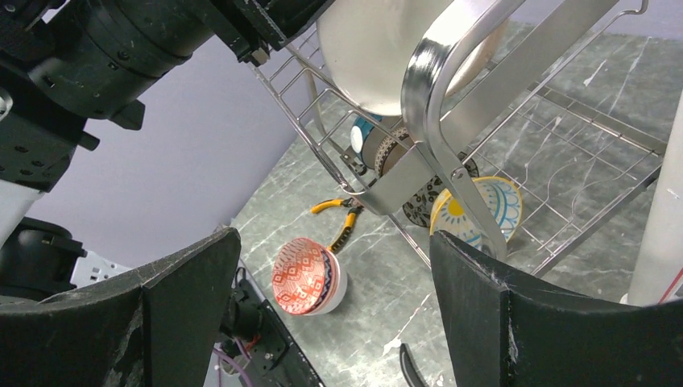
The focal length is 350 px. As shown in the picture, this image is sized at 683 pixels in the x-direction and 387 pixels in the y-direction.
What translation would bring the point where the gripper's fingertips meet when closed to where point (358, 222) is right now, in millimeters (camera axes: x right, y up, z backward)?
(25, -37, -498)

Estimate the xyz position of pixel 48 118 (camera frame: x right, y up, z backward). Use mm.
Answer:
(-184, 45, -213)

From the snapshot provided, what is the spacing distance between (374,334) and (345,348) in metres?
0.056

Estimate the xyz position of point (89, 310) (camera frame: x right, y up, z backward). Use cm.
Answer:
(-4.7, -2.2, -6.4)

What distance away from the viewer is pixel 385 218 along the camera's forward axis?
620mm

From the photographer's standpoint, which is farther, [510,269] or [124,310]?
[510,269]

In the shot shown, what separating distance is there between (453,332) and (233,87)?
737 millimetres

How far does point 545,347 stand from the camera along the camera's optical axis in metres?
0.062

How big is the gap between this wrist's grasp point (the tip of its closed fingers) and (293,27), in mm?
126

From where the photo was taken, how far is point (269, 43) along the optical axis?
0.198 meters

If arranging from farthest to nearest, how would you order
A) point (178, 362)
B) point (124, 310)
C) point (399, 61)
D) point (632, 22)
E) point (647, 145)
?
point (632, 22) > point (647, 145) > point (399, 61) > point (178, 362) > point (124, 310)

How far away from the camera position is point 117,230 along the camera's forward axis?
0.734 metres

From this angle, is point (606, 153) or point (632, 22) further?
point (632, 22)

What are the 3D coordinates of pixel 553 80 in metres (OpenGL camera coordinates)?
(0.329, 0.178, -0.553)

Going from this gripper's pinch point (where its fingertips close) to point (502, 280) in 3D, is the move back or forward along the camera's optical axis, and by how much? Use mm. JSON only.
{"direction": "back", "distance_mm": 63}

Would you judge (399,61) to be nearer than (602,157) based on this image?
Yes

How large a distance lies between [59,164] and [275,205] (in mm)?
558

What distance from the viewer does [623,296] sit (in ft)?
1.166

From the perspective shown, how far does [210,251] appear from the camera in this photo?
118 mm

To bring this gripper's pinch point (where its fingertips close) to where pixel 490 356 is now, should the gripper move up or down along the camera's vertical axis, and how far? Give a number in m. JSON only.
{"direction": "down", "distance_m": 0.022}

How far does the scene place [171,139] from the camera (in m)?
0.715

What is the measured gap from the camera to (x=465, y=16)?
0.130 m

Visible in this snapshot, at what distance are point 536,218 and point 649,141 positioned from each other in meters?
0.167

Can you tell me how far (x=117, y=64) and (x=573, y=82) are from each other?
0.593 m

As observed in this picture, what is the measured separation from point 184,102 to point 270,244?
0.337m

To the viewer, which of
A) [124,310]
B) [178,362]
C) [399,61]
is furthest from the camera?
[399,61]

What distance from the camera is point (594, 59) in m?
0.531
